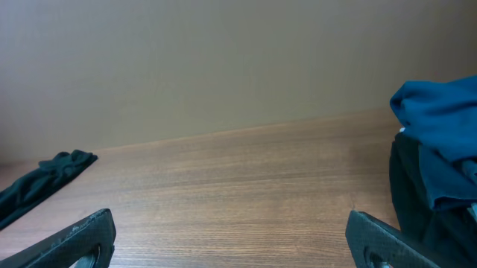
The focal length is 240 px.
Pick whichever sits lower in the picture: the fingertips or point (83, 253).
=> Point (83, 253) is lower in the picture.
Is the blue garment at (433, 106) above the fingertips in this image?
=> Yes.
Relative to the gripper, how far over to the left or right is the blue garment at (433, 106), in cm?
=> About 23.4 cm to the right, I think.
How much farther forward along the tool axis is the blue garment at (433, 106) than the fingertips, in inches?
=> 8.0 in along the approach axis.
